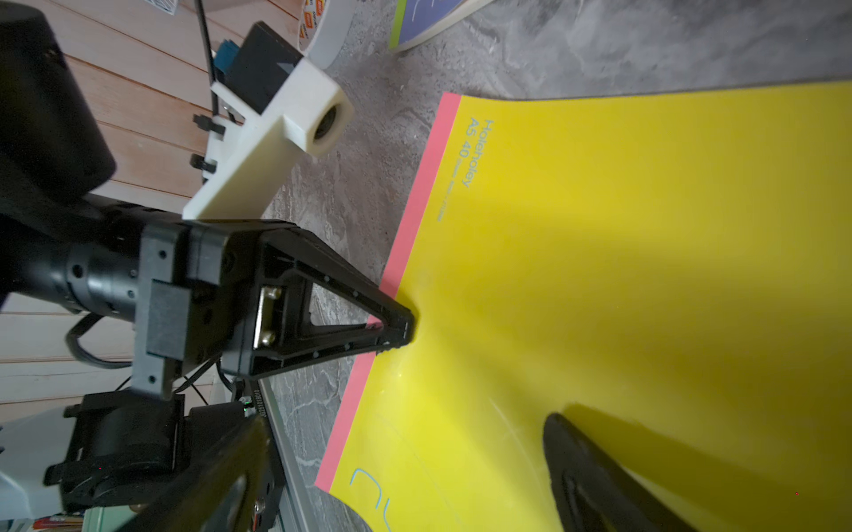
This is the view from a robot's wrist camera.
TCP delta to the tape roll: 8.5 cm left, 14.0 cm up, 26.1 cm forward.
